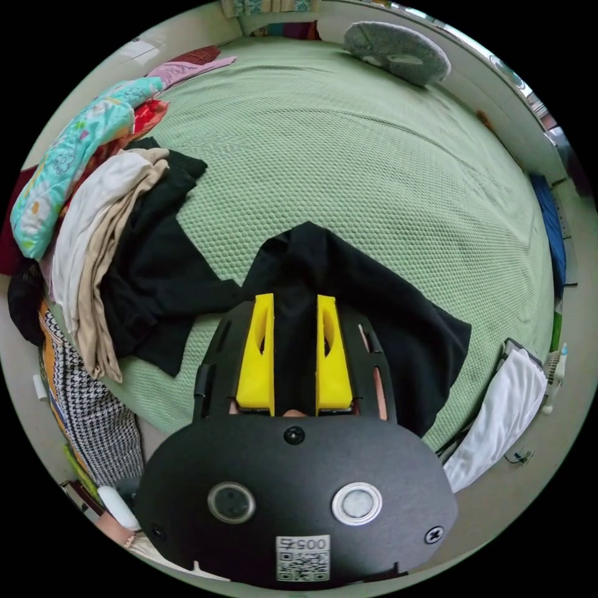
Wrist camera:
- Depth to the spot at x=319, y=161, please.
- 6.7 in
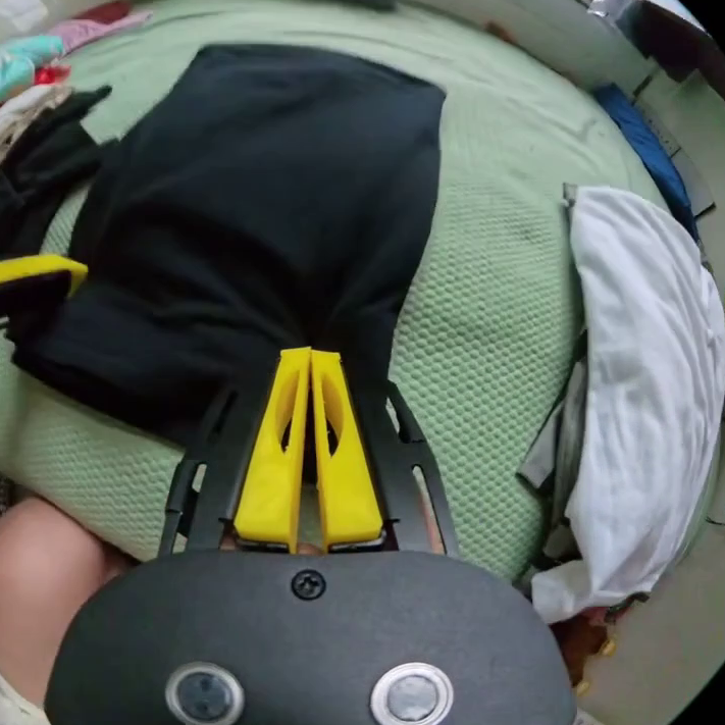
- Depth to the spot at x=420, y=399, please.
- 6.6 in
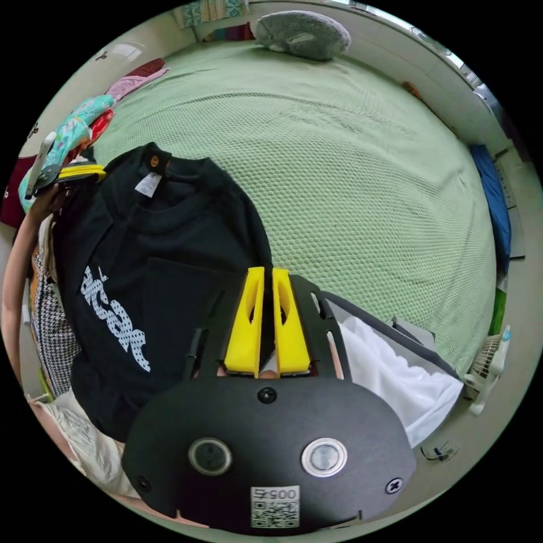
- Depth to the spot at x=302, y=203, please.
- 7.0 in
